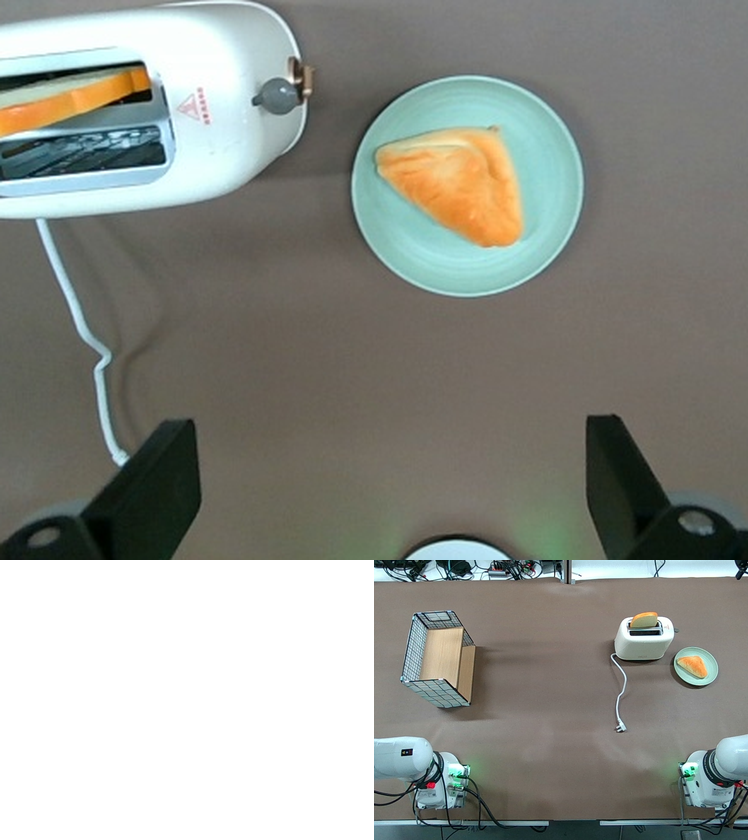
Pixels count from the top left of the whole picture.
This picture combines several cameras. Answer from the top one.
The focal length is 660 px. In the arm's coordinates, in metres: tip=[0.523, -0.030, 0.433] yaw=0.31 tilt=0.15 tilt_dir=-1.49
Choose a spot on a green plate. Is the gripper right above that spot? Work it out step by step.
Green plate: pixel (552, 229)
Going straight down, the gripper lands at: (447, 112)
Error right in the image ≈ 0.093 m
Error up in the image ≈ -0.107 m
Image right, in the arm's axes = (cos(yaw), sin(yaw)) = (cos(0.31), sin(0.31)) = (0.952, 0.305)
Image up, in the arm's axes = (-sin(yaw), cos(yaw)) = (-0.305, 0.952)
Move = error right × image right + error up × image up = 0.093 × (0.952, 0.305) + (-0.107) × (-0.305, 0.952) = (0.121, -0.073) m
Target = tip + move = (0.523, -0.030) + (0.121, -0.073) = (0.644, -0.103) m
Length of the move = √(0.121² + (-0.073)²) = 0.141 m
Lined up (within 0.02 m)? 0.141 ≥ 0.02, so no
